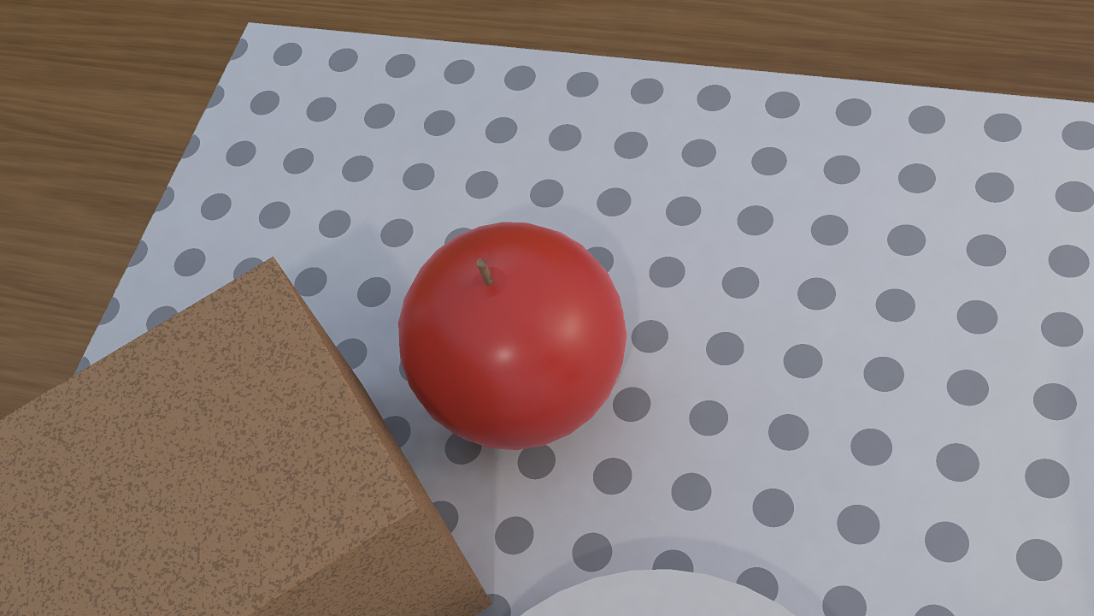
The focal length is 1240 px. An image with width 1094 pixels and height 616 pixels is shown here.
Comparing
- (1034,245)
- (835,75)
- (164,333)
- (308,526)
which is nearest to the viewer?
(308,526)

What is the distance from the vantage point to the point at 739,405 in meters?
0.371

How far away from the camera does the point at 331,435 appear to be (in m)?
0.299

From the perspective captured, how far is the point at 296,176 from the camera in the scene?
44.6 cm

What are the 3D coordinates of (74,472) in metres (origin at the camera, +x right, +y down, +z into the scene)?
(-0.117, 0.041, 0.307)

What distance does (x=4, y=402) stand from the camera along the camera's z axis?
142.0 centimetres

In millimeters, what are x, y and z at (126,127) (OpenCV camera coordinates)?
(-543, -233, 1601)

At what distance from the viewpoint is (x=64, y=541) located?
0.978 ft

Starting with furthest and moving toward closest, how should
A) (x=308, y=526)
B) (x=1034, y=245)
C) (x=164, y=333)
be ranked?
(x=1034, y=245) → (x=164, y=333) → (x=308, y=526)

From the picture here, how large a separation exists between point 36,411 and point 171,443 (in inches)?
1.61

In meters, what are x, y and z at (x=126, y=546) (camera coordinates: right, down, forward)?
(-0.100, 0.057, 0.295)

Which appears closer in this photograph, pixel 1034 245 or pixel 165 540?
pixel 165 540

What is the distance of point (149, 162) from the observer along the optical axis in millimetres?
1564

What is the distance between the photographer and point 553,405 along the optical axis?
336 mm

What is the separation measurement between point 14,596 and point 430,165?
20.5 centimetres

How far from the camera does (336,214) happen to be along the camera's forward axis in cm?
43.4

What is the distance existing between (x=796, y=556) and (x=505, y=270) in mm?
113

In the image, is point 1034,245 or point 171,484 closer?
point 171,484

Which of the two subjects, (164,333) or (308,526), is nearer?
(308,526)

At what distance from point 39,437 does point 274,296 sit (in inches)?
2.70

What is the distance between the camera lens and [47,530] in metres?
0.301

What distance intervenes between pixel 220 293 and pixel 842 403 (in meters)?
0.180

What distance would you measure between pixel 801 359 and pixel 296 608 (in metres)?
0.169
